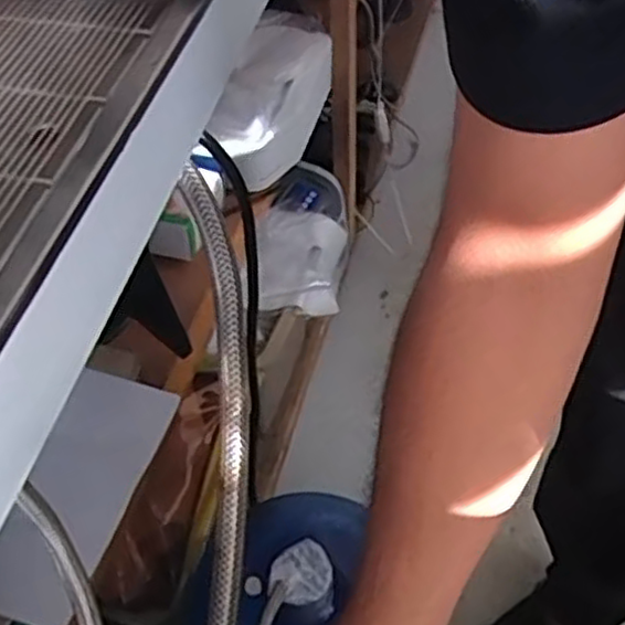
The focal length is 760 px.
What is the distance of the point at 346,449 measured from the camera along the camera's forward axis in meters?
1.368

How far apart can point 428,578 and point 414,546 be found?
0.88 inches

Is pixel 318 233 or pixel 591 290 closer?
pixel 591 290

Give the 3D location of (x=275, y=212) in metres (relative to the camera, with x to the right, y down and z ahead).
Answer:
(-0.055, -0.148, 1.110)

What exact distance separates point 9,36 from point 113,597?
0.618m

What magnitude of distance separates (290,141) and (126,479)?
50.9cm

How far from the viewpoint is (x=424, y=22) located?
1644 mm

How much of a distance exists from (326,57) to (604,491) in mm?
635

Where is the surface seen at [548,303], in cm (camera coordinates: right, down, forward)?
(10.6, -0.5, 35.1)

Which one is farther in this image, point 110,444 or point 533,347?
point 110,444

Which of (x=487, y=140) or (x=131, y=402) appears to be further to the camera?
(x=131, y=402)

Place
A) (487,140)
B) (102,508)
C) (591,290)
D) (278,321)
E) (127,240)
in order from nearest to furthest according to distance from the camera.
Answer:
(487,140)
(591,290)
(127,240)
(102,508)
(278,321)

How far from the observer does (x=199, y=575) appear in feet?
2.824

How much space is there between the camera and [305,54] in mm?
983

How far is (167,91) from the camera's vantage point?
0.397 metres

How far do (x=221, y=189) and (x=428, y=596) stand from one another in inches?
25.27

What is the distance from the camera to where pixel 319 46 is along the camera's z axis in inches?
39.32

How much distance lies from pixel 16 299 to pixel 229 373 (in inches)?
8.12

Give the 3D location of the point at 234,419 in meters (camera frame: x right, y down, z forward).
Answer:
(-0.050, 0.067, 0.494)

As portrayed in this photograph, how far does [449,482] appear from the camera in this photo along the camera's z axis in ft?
1.259

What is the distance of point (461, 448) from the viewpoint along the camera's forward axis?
378 mm

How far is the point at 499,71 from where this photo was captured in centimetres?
27.1

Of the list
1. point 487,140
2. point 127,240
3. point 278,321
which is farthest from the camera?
point 278,321
